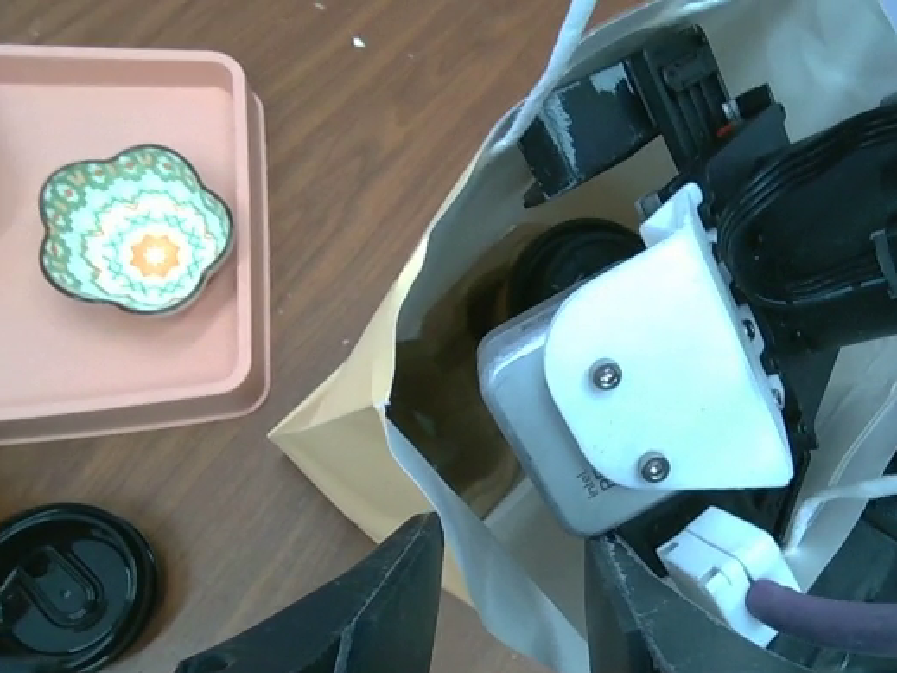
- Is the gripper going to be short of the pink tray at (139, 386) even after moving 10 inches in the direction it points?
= No
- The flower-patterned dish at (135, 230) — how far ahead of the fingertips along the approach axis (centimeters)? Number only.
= 26.6
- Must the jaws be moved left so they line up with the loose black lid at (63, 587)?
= Yes
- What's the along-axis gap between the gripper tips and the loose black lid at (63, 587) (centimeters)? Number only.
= 8.8
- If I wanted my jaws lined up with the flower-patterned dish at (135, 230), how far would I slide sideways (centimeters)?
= 23.4 to the left
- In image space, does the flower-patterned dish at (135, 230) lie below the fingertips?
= No
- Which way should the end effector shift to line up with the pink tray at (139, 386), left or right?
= left
